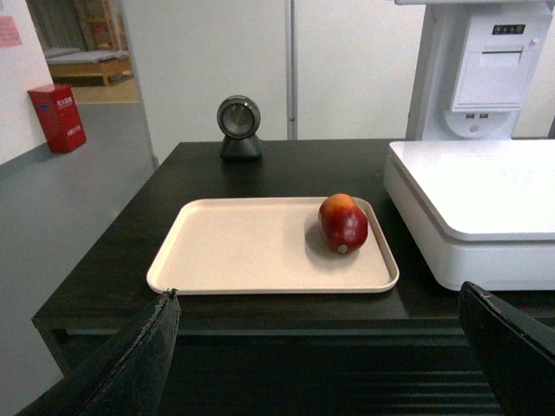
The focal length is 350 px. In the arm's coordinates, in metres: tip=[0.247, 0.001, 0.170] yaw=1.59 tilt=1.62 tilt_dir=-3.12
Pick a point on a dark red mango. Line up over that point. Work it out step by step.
Dark red mango: pixel (343, 224)
Going straight down, the gripper lands: below the picture
Offset right in the picture ~ 0.066 m
Offset up in the picture ~ 0.296 m
Picture right, in the arm's axes = (cos(yaw), sin(yaw)) = (cos(1.59), sin(1.59)) = (-0.019, 1.000)
Picture up, in the arm's axes = (-sin(yaw), cos(yaw)) = (-1.000, -0.019)
Move = offset right * picture right + offset up * picture up = 0.066 * (-0.019, 1.000) + 0.296 * (-1.000, -0.019) = (-0.297, 0.060) m
Target = tip + move = (0.247, 0.001) + (-0.297, 0.060) = (-0.050, 0.061) m
Length of the move = sqrt((-0.297)**2 + 0.060**2) = 0.303 m
Lined up to begin with (within 0.02 m)? 0.303 >= 0.02, so no
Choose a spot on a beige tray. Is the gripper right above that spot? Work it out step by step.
Beige tray: pixel (242, 250)
Going straight down, the gripper lands: below the picture
Offset right in the picture ~ -0.065 m
Offset up in the picture ~ 0.316 m
Picture right, in the arm's axes = (cos(yaw), sin(yaw)) = (cos(1.59), sin(1.59)) = (-0.019, 1.000)
Picture up, in the arm's axes = (-sin(yaw), cos(yaw)) = (-1.000, -0.019)
Move = offset right * picture right + offset up * picture up = -0.065 * (-0.019, 1.000) + 0.316 * (-1.000, -0.019) = (-0.315, -0.071) m
Target = tip + move = (0.247, 0.001) + (-0.315, -0.071) = (-0.068, -0.070) m
Length of the move = sqrt((-0.315)**2 + (-0.071)**2) = 0.323 m
Lined up (within 0.02 m)? 0.323 >= 0.02, so no
